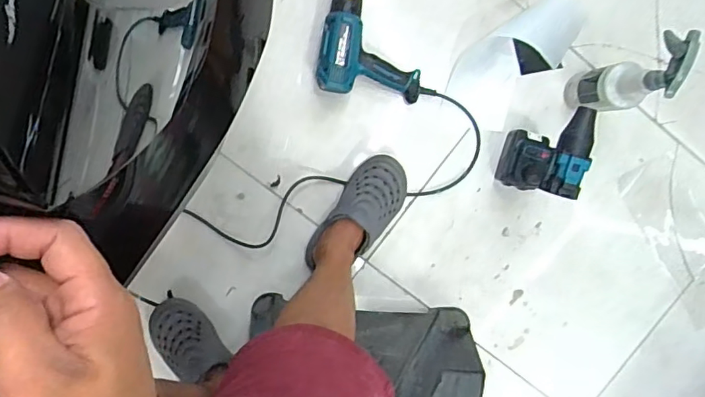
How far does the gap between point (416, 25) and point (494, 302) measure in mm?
597

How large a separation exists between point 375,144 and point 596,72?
455 millimetres

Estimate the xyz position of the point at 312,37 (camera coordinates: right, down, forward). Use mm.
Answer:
(-78, -317, 1042)

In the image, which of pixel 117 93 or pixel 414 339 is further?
pixel 414 339

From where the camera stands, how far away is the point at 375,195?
1.016m

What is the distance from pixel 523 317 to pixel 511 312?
0.028 metres

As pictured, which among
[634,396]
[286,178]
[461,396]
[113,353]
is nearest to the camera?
[113,353]

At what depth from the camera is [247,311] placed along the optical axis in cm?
106.9

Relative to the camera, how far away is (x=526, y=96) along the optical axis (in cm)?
110.2

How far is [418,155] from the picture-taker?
1079 millimetres

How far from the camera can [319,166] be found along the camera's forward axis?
1065 mm

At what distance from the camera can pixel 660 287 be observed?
1.188 m

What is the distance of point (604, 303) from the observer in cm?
117.1

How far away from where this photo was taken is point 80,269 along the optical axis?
22.1 centimetres

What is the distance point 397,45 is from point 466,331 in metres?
0.601

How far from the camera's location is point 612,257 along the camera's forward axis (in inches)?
46.08

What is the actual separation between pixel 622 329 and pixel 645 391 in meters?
0.145

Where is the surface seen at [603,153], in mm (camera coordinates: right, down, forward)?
(562, -100, 1180)

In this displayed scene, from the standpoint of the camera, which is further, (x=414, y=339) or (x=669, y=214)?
(x=669, y=214)

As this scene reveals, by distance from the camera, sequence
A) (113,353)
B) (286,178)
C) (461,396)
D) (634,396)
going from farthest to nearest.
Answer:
1. (634,396)
2. (286,178)
3. (461,396)
4. (113,353)

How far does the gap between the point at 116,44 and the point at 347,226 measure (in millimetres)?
638

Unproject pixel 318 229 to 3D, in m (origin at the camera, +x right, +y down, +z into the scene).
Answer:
(-0.067, 0.061, 1.040)

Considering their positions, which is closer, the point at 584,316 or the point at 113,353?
the point at 113,353
